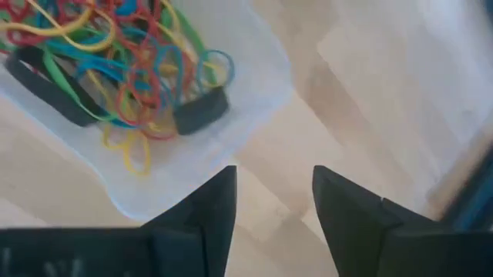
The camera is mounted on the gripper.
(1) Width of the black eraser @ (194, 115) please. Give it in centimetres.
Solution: About 2.3 cm
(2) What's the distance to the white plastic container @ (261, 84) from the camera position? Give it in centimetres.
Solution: About 24.3 cm
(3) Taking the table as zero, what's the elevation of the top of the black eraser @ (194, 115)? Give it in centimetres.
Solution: About 2.6 cm
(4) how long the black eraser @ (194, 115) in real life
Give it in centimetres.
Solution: About 4.8 cm
